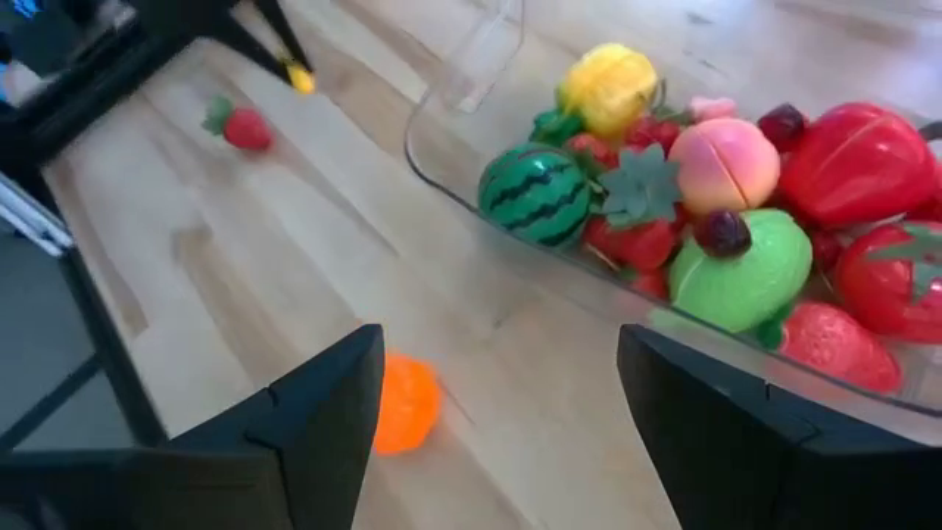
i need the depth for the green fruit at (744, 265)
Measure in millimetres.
211 mm
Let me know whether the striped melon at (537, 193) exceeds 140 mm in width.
no
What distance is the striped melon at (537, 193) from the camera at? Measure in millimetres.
240 mm
